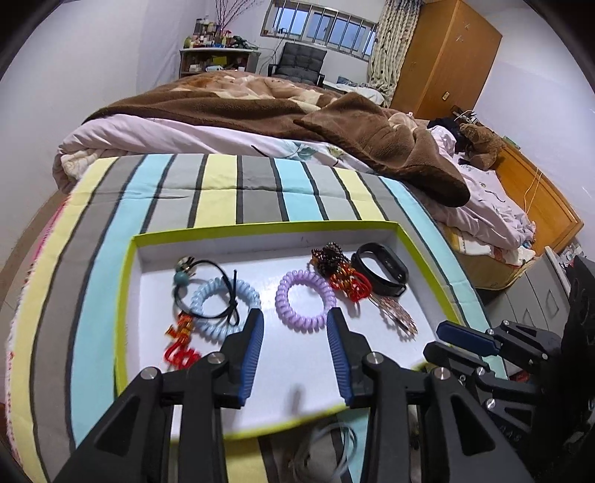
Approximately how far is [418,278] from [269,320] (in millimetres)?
170

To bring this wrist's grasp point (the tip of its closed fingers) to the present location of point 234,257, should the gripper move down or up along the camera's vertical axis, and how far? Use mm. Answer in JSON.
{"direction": "up", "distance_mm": 34}

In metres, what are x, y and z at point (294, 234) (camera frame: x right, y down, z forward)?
(0.000, -0.020, 0.215)

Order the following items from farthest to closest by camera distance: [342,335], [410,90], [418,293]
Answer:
[410,90], [418,293], [342,335]

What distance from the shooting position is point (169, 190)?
9.50 inches

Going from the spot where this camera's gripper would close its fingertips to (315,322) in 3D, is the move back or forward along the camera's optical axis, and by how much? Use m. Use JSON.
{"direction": "forward", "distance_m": 0.046}

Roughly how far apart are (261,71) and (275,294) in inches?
100.36

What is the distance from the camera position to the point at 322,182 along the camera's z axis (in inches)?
12.67

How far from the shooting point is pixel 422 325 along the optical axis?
0.206 m

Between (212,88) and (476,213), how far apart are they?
1.059 meters

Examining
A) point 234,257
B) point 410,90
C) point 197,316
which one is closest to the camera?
point 197,316

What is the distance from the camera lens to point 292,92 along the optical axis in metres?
0.844

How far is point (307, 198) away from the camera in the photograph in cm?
29.0

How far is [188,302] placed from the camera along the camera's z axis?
16.6cm

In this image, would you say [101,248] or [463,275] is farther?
[463,275]

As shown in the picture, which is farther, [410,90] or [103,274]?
[410,90]

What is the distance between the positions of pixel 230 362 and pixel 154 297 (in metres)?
0.122

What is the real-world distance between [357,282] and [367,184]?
235mm

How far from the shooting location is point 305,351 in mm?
165

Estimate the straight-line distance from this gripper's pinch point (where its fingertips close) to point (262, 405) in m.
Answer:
0.070

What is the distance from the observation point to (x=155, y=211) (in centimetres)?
21.7

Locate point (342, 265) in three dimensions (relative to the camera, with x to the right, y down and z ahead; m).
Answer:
(0.045, 0.009, 0.207)

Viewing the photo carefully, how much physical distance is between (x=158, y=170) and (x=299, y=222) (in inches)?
8.49

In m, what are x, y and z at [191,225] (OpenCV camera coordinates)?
(-0.106, -0.032, 0.219)

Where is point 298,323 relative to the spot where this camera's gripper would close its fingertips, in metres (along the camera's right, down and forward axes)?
(0.004, 0.017, 0.042)

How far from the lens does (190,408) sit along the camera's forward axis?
0.052 metres

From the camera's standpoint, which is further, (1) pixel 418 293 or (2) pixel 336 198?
(2) pixel 336 198
